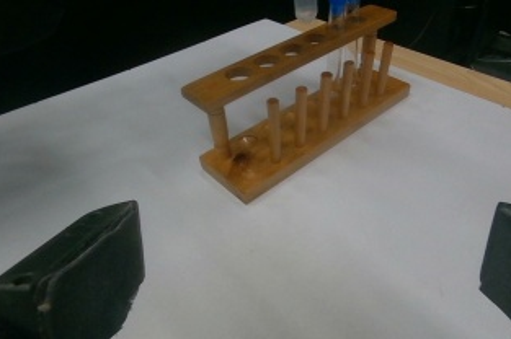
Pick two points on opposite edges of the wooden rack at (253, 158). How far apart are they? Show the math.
Real size ≈ 10.2 cm
Opposite edges: (278, 44), (326, 148)
Size in pixels = √((326 − 278)² + (148 − 44)²) = 115 px
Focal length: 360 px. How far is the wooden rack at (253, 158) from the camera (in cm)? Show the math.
Depth = focal length × real size / size in pixels = 360 × 10.2 / 115 = 31.9 cm
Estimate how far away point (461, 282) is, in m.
0.24
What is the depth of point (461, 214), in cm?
27.8
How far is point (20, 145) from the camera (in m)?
0.38
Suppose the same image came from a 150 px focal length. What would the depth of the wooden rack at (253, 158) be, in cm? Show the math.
Depth = focal length × real size / size in pixels = 150 × 10.2 / 115 = 13.3 cm
